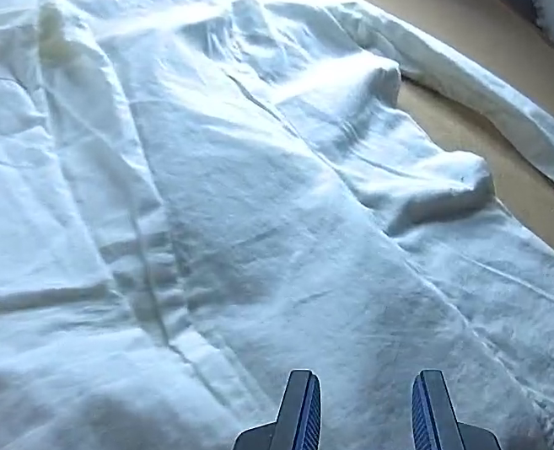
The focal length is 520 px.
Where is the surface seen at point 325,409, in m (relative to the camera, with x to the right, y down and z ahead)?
(0.017, 0.070, 0.188)

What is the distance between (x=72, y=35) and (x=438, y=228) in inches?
9.56

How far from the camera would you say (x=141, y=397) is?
0.170 metres

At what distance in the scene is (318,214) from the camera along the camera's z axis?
0.804ft

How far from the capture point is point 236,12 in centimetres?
33.3

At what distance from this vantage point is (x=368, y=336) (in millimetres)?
212

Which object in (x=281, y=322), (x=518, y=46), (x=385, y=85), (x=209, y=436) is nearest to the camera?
(x=209, y=436)

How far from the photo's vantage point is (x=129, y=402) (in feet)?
0.544

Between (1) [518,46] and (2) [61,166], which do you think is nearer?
(2) [61,166]

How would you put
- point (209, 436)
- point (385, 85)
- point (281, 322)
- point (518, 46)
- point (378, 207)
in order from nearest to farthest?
point (209, 436), point (281, 322), point (378, 207), point (385, 85), point (518, 46)

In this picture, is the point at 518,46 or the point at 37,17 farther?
the point at 518,46

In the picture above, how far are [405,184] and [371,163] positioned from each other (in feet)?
0.076

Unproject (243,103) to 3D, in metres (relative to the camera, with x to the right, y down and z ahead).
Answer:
(-0.020, -0.067, 0.283)

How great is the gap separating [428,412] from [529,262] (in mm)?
233

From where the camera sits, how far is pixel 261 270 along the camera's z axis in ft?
0.717

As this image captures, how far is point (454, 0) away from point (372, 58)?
35.8cm

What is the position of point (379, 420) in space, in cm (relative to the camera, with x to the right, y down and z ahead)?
(3.9, 7.6, 19.2)

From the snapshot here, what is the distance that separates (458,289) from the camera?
258 millimetres

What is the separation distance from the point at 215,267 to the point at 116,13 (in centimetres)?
19.7

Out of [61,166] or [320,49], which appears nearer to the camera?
[61,166]

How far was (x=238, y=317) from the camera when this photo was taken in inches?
8.02

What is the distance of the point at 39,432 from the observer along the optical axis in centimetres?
15.3

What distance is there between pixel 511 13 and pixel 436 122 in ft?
1.610
